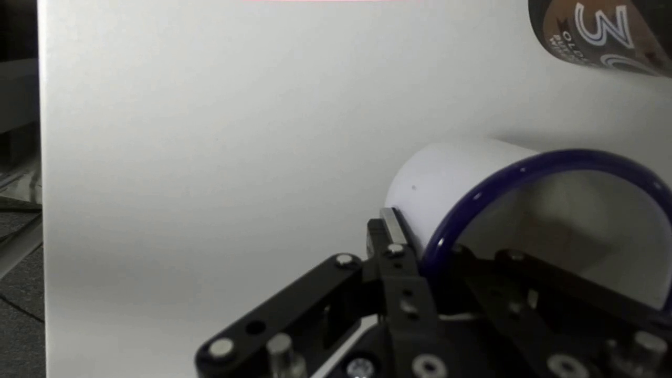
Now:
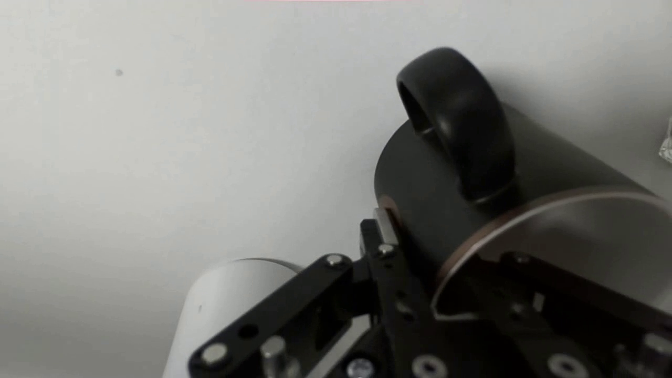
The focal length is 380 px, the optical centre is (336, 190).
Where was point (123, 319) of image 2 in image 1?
[310, 228]
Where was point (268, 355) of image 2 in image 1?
on the gripper
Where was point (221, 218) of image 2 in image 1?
[382, 89]
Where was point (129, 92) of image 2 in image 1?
out of view
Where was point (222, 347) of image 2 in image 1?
on the gripper
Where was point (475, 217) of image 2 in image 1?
moved
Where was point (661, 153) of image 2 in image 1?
out of view
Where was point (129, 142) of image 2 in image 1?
[297, 27]
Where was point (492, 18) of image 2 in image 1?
out of view
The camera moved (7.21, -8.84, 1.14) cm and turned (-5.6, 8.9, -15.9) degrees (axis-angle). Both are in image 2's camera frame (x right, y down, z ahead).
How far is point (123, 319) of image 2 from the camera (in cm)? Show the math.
In image 1: (310, 228)
Lens distortion: small
With the camera's turn undone = (310, 228) rotated by (5.6, -8.9, 15.9) degrees = (246, 175)
Parallax in y = 175 − 319 = -144 px
Pixels from centre = 175 − 190 = -15 px
Depth = (focal length × move down − pixels from centre × move ahead) ÷ parallax = (380 × (-8.84) − (-15) × 1.14) ÷ (-144) = (-3359.2 − (-17.1)) ÷ (-144) = -3342.1 ÷ (-144) = 23.2 cm
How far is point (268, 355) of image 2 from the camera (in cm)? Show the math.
In image 1: it moves with the camera, so can't triangulate
Estimated depth ≈ 8.5 cm
